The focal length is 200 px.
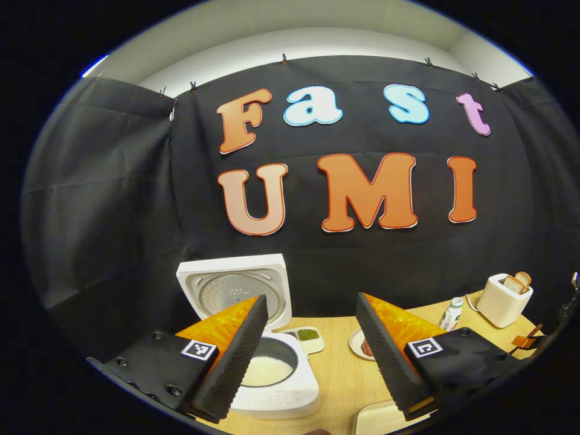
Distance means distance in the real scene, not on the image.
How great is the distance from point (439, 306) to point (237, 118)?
1.284m

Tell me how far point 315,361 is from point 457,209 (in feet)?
2.635

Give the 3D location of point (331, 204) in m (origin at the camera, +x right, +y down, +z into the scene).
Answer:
(0.146, -0.052, 0.663)

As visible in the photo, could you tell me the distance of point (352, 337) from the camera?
49.4 centimetres

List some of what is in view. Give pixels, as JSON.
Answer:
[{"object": "white rice cooker", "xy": [278, 393]}]

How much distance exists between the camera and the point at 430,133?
0.529 m

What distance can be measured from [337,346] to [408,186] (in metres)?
0.665

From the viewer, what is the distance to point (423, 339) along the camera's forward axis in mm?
62

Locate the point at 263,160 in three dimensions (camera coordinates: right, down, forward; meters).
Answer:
(-0.107, -0.255, 0.730)

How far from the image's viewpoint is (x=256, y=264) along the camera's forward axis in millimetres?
348

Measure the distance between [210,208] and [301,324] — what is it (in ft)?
2.299

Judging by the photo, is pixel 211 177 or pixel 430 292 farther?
pixel 211 177

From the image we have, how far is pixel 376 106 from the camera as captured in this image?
58.0cm

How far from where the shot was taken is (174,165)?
0.868 m

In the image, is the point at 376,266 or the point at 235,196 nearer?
the point at 376,266

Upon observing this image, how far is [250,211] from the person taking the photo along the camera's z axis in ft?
2.579

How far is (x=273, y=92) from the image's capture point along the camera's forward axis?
698 mm

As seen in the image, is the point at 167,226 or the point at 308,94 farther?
the point at 167,226
